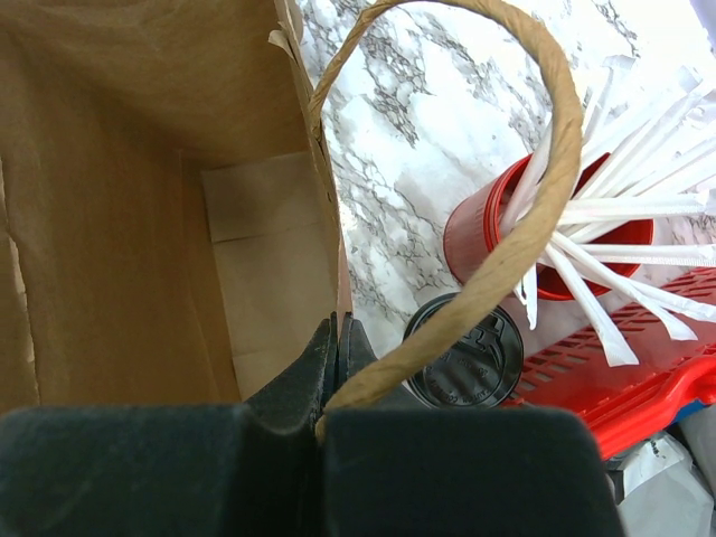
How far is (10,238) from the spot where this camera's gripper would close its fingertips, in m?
0.131

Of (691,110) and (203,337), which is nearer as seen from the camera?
(691,110)

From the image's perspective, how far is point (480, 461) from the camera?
0.031 meters

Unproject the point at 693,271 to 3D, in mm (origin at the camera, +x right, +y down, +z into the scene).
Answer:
(326, 0, 426)

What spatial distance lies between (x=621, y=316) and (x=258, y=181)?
1.184 feet

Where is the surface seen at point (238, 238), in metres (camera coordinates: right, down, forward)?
(-0.115, -0.030, 0.415)

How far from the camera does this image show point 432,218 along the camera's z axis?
435 mm

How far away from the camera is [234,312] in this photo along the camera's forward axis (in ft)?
1.344

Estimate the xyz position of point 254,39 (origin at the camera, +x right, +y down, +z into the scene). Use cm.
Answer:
(-5.3, -11.6, 21.8)

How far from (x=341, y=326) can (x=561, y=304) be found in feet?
1.194

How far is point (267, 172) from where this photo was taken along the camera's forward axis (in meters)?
0.417

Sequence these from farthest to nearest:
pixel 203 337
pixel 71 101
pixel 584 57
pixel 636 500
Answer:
pixel 584 57
pixel 203 337
pixel 636 500
pixel 71 101

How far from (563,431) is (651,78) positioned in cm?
54.6

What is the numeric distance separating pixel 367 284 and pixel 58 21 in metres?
0.305

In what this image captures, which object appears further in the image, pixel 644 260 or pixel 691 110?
pixel 644 260

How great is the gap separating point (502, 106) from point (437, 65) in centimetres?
7.8

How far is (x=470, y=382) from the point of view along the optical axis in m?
0.316

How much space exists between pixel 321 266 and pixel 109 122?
0.214 m

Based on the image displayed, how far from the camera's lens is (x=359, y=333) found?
0.417 feet

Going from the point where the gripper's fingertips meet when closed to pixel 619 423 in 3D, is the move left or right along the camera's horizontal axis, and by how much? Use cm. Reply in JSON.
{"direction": "right", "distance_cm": 12.1}

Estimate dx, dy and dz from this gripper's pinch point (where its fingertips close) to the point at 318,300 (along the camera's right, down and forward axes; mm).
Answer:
(-34, 8, 262)

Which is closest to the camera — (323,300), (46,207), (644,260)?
(46,207)

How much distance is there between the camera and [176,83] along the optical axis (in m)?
0.247

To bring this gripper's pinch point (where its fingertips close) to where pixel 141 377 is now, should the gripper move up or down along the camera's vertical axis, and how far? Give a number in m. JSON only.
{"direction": "down", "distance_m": 0.038}

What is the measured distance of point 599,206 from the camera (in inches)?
11.68

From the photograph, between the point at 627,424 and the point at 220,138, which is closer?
the point at 627,424

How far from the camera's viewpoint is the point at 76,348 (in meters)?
0.188
